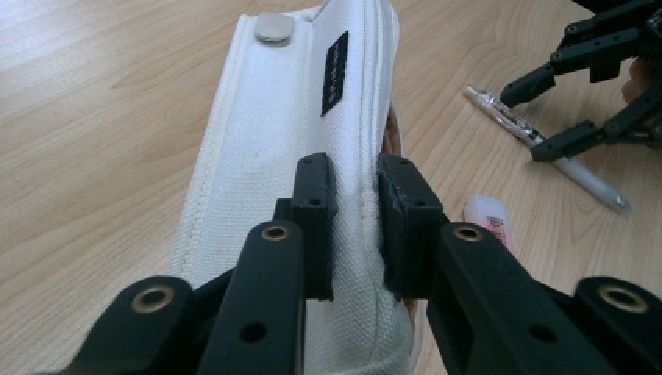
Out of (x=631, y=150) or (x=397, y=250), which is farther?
(x=631, y=150)

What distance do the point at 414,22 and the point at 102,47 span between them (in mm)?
256

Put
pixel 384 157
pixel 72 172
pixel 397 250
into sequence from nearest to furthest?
pixel 397 250 < pixel 384 157 < pixel 72 172

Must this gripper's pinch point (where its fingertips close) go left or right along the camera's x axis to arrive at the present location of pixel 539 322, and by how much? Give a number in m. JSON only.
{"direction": "right", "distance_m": 0.022}

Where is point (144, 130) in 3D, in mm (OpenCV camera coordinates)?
(-107, -33, 194)

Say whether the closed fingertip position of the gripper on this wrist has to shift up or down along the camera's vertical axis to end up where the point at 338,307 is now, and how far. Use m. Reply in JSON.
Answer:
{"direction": "down", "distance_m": 0.031}

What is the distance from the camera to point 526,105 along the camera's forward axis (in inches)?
11.37

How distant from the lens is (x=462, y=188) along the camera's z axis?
22.5 centimetres

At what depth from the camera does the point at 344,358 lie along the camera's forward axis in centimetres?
9.0

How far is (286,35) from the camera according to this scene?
0.227 metres

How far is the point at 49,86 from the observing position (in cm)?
19.5

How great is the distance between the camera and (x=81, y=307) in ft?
0.470

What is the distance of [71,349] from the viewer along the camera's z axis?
0.445 feet

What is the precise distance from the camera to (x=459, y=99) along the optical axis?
0.895 feet

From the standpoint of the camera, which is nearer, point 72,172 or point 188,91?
point 72,172

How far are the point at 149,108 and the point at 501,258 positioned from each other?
0.678 ft

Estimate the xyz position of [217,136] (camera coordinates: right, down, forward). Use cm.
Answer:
(-6.5, -2.9, 19.3)

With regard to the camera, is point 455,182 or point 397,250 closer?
point 397,250

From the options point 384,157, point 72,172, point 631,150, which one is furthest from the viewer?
point 631,150

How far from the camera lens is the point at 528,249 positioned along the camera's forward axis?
0.211 metres

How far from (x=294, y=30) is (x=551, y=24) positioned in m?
0.322

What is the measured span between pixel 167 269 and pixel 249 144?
75mm

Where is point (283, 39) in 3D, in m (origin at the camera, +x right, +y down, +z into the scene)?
(-0.032, -0.098, 0.225)

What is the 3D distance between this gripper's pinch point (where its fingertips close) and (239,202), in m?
0.082

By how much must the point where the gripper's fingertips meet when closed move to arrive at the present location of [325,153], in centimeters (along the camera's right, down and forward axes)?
(-1.2, -1.4, 0.8)

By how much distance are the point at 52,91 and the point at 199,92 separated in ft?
0.261

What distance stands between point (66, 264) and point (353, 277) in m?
0.138
